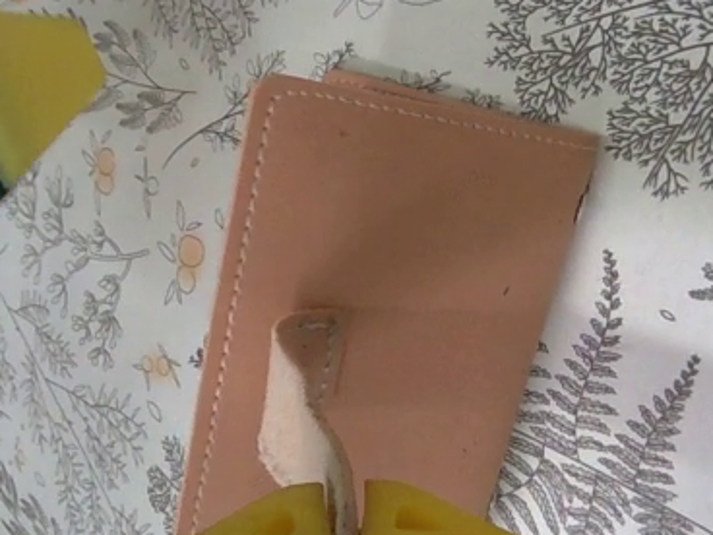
Straight-line distance, pixel column 349, row 37 to the card holder at column 425, row 220: 3.3 inches.
Looking through the camera, the card holder at column 425, row 220 is about 5.8 inches away.
Relative to the camera, pixel column 593, row 276 sits at a depth of 6.7 inches.
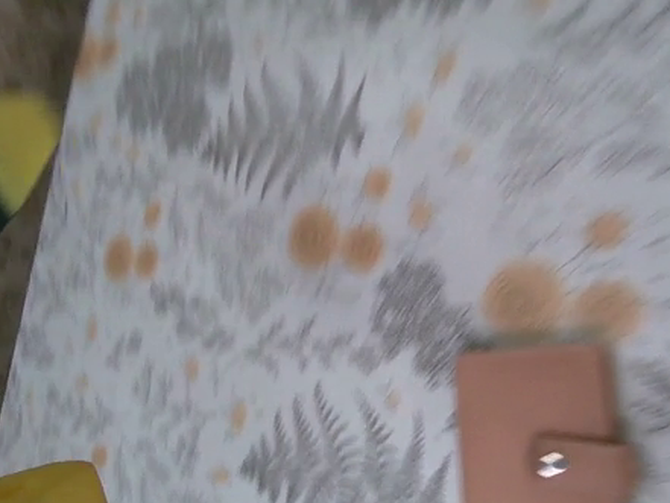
Straight-line distance, the wallet at column 541, row 467 to pixel column 517, row 394: 1.4 inches.
Looking through the camera, the wallet at column 541, row 467 is about 10.3 inches away.
Relative to the camera, pixel column 517, row 394 sits at a depth of 10.9 inches.
